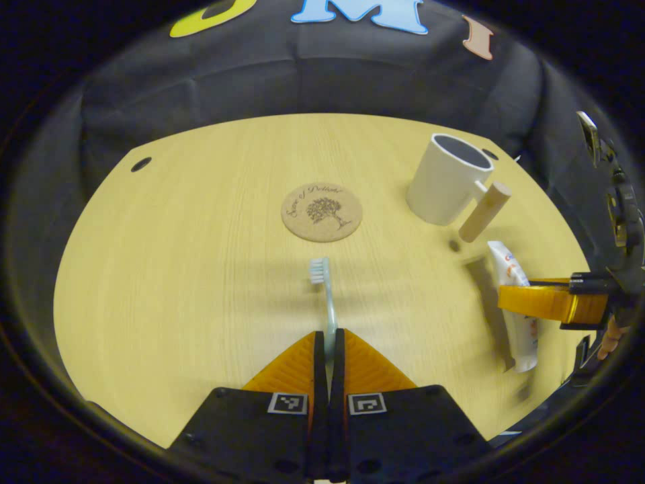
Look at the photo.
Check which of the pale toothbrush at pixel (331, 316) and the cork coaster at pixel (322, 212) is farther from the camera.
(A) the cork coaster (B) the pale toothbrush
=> A
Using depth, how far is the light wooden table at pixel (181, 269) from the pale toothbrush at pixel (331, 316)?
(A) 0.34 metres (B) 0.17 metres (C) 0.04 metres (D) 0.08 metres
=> B
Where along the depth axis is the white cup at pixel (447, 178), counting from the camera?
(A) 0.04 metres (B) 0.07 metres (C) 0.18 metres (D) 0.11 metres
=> C
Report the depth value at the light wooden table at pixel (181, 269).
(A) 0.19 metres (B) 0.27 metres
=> A
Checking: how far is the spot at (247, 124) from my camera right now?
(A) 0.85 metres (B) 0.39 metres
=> B
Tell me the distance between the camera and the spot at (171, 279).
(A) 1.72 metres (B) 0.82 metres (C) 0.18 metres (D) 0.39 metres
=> C
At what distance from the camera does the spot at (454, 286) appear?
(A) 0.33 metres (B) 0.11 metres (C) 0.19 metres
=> C
